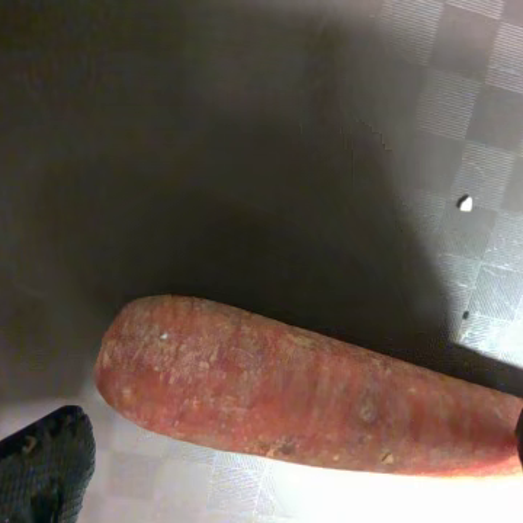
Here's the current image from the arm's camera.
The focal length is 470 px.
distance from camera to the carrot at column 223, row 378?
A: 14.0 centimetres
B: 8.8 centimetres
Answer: B
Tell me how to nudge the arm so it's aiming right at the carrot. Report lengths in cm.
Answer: 1.4 centimetres to the left / 1.4 centimetres up
